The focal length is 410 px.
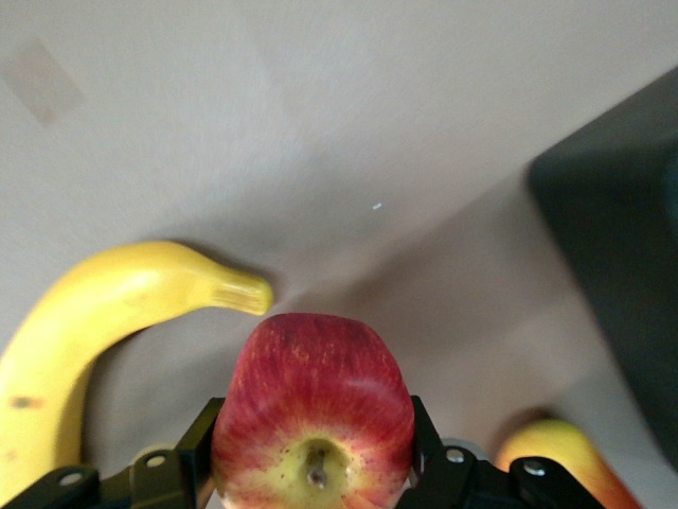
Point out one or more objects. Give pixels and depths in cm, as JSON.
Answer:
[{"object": "banana", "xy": [101, 330], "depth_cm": 16.9}, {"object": "apple", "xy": [314, 420], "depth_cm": 11.6}]

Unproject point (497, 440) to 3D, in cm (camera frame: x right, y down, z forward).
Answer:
(9.0, 10.5, 23.7)

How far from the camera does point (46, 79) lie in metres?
0.179

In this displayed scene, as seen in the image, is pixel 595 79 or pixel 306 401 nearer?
pixel 306 401

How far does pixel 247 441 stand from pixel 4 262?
165 millimetres

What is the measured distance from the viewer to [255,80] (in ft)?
0.610

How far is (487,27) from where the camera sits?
189 mm

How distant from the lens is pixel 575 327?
0.741ft

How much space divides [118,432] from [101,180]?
5.20 inches

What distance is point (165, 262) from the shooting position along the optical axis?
0.171 metres

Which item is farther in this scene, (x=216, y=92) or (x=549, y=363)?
(x=549, y=363)

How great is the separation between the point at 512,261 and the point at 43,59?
239 millimetres

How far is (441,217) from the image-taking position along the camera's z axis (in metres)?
0.207

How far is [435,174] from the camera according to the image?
20.2 cm

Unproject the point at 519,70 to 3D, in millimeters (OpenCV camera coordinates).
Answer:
(84, -90, 194)

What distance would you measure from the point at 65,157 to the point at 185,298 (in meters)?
0.089

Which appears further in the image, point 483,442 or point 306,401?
point 483,442

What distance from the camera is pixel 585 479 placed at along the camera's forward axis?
0.642ft
